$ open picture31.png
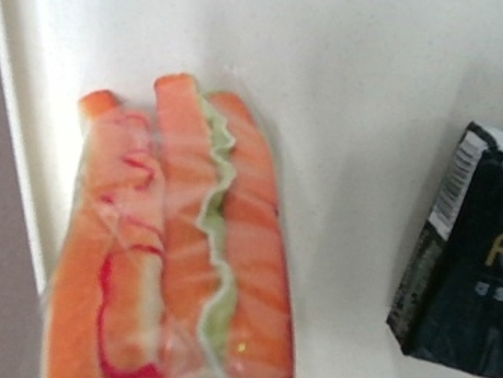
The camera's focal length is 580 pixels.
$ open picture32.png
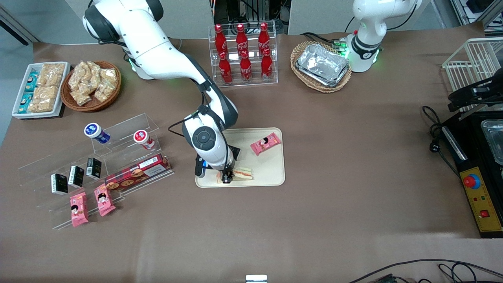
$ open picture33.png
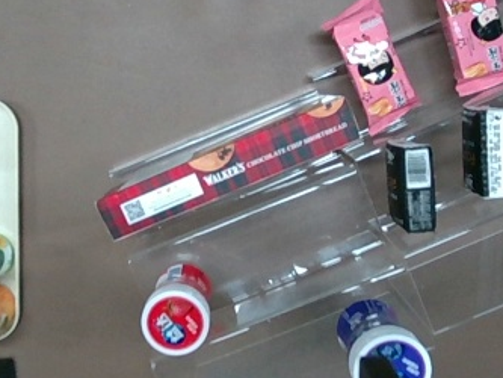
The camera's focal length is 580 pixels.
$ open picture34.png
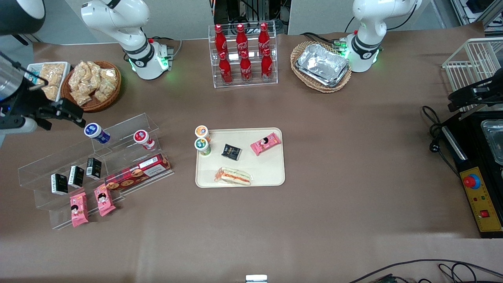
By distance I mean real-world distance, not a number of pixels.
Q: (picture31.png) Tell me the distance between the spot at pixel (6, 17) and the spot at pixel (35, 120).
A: 1.3 in
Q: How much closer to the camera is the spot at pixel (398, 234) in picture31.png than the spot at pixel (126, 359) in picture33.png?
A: 17.8 in
